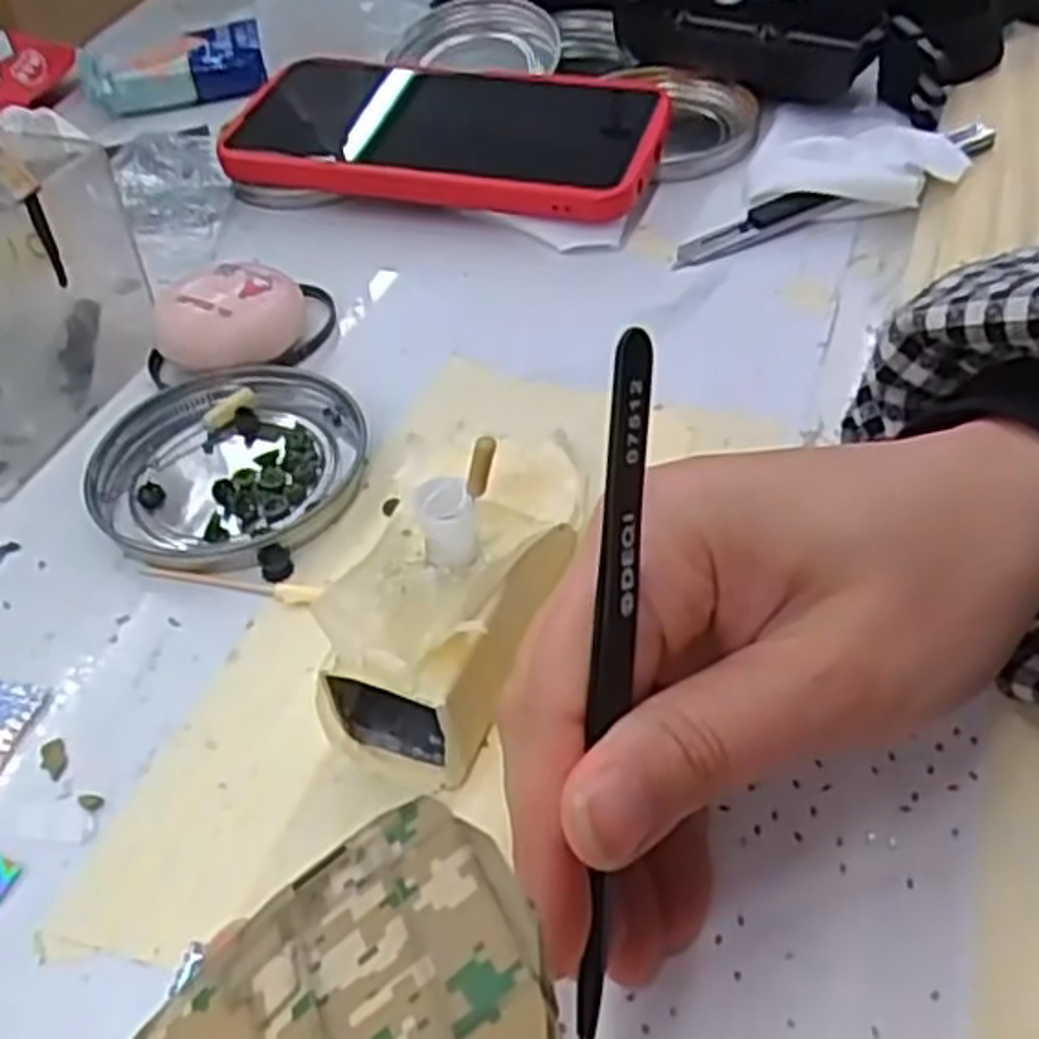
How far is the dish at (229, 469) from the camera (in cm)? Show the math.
Edge pixels: (85, 468), (366, 468)
Actual span ≈ 8.2 cm
Span in the image = 366 - 85 = 281 px
Focal length ≈ 1090 px
Distance = focal length * actual span / span in the image = 1090 * 8.2 / 281 = 31.8 cm
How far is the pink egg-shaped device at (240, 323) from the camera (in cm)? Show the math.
Edge pixels: (154, 317), (306, 317)
Actual span ≈ 4.9 cm
Span in the image = 306 - 154 = 152 px
Distance = focal length * actual span / span in the image = 1090 * 4.9 / 152 = 35.1 cm
